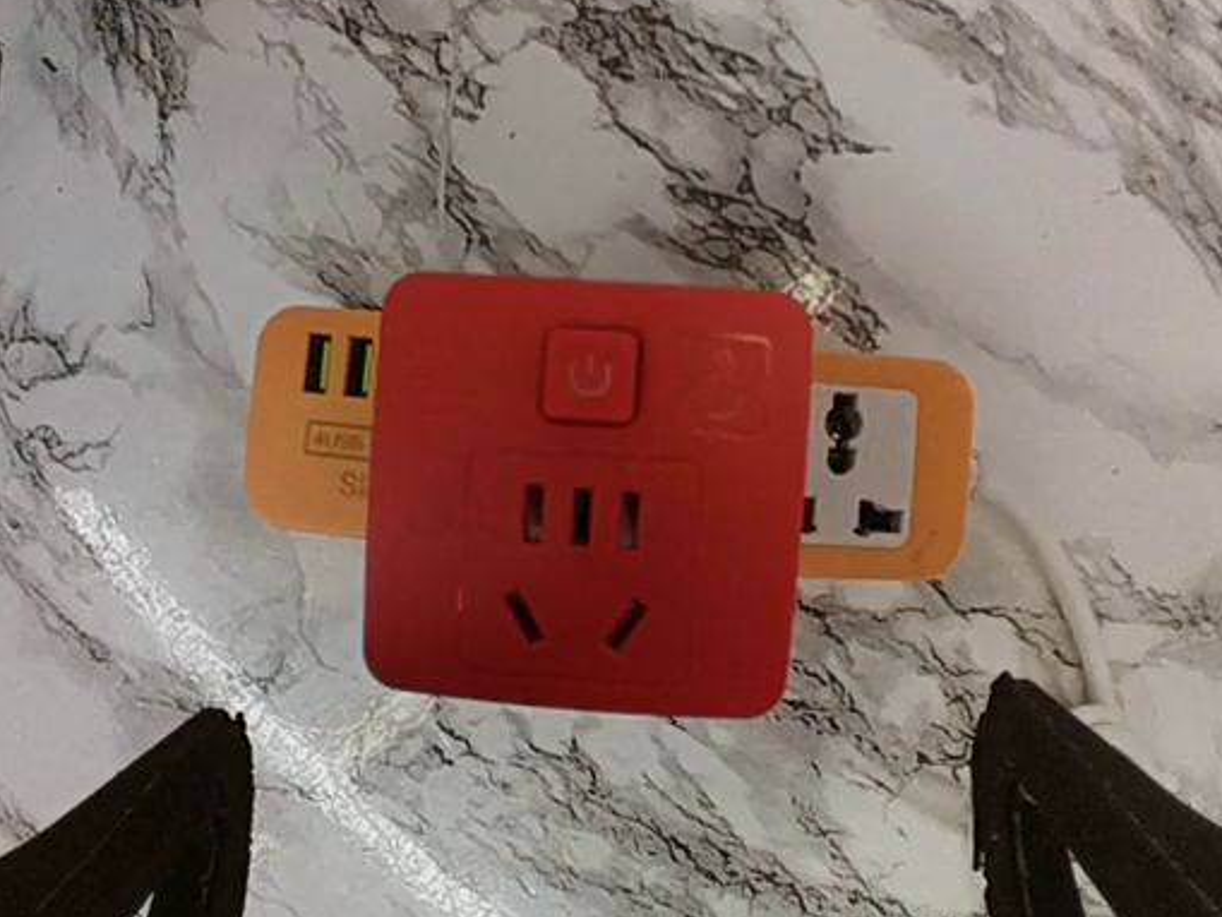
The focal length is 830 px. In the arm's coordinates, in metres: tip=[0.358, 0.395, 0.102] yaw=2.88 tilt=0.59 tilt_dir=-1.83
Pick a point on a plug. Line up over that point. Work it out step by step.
Plug: at (891, 421)
Going straight down, the gripper lands at: (600, 735)
Error right in the picture ~ 0.064 m
Error up in the picture ~ 0.045 m
Picture right, in the arm's axes = (cos(yaw), sin(yaw)) = (cos(2.88), sin(2.88)) = (-0.966, 0.259)
Picture up, in the arm's axes = (-sin(yaw), cos(yaw)) = (-0.259, -0.966)
Move = error right * picture right + error up * picture up = 0.064 * (-0.966, 0.259) + 0.045 * (-0.259, -0.966) = (-0.073, -0.027) m
Target = tip + move = (0.358, 0.395) + (-0.073, -0.027) = (0.285, 0.368) m
Distance to move = sqrt((-0.073)**2 + (-0.027)**2) = 0.078 m
Lined up before moving (within 0.02 m)? 0.078 >= 0.02, so no
